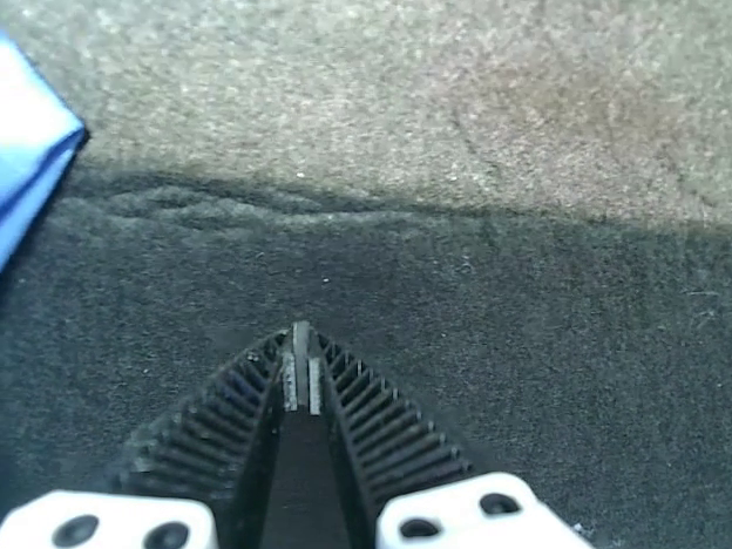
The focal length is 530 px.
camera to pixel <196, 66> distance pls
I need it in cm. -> 14.0cm
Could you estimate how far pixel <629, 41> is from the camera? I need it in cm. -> 14.6cm
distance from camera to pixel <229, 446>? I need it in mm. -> 90mm
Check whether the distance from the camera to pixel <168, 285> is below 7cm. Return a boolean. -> false
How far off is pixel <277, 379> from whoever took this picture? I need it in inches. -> 4.5in
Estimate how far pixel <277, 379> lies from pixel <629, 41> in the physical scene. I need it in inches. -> 5.1in
